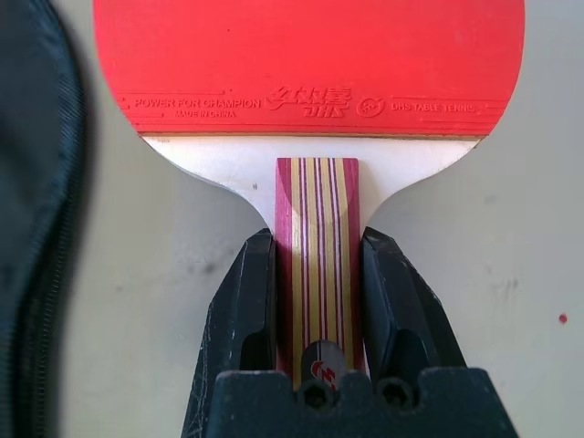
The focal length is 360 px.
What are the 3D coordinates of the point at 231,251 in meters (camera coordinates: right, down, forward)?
(-0.021, 0.012, 0.134)

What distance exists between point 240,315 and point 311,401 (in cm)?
2.6

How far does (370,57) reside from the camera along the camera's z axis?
11.7cm

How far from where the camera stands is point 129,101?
112 mm

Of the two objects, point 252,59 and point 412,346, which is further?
point 252,59

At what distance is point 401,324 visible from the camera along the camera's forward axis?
0.260ft

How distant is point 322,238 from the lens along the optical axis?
0.354 ft

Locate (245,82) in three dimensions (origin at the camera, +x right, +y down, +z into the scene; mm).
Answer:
(-14, -44, 116)

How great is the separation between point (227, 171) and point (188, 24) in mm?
47

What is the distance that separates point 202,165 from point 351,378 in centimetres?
8.2

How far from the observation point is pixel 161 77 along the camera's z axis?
112mm

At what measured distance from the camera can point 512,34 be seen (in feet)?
0.383

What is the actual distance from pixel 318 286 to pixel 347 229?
0.064 feet

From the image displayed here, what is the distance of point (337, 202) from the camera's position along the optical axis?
0.111 m

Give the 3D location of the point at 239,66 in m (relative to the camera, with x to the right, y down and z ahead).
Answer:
(-0.015, -0.049, 0.115)

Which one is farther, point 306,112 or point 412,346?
point 306,112

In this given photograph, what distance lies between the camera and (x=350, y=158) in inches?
4.65

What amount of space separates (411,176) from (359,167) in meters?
0.018

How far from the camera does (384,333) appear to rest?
0.276ft

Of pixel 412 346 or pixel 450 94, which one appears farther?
pixel 450 94
